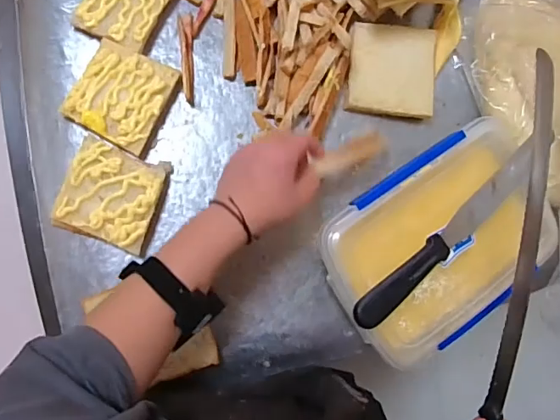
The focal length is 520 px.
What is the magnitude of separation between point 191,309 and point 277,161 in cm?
15.3

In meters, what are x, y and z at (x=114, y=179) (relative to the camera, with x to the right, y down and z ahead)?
(-0.178, -0.031, 0.542)

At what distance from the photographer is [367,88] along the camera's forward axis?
1.946ft

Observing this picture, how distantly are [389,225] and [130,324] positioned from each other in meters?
0.273

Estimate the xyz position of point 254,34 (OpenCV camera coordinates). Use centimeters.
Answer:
(-2.8, -19.9, 57.1)

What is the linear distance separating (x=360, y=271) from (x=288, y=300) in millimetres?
107

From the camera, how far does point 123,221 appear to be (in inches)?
21.20

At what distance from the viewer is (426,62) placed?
595 mm

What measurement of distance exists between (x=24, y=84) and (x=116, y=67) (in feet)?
0.374

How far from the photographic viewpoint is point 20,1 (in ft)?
1.783

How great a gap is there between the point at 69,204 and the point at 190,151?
0.150 m

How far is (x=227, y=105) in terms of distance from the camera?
1.948 ft

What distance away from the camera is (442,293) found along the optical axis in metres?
0.524

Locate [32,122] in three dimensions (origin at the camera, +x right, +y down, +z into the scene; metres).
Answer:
(-0.280, -0.096, 0.539)

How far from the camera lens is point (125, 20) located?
552 millimetres

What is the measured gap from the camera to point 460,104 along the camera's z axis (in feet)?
2.073

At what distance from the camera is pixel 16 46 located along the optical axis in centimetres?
54.5

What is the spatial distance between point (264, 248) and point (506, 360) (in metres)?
0.297
